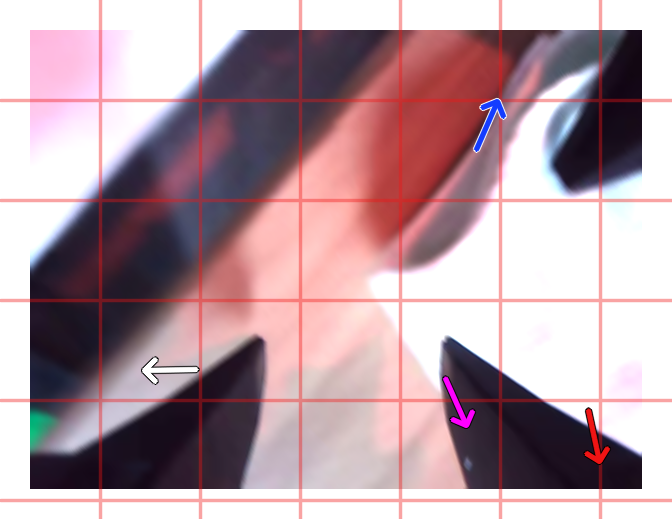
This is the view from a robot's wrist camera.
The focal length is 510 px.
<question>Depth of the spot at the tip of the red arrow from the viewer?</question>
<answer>69 mm from the camera.</answer>
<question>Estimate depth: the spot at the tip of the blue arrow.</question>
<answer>165 mm from the camera.</answer>
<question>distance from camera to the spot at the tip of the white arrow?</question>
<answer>134 mm from the camera.</answer>
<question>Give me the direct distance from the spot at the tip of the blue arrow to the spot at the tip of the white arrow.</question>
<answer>~134 mm</answer>
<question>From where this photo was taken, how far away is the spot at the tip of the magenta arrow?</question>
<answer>The depth is 111 mm.</answer>
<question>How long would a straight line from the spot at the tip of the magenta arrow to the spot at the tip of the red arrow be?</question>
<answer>Best guess: 43 mm.</answer>
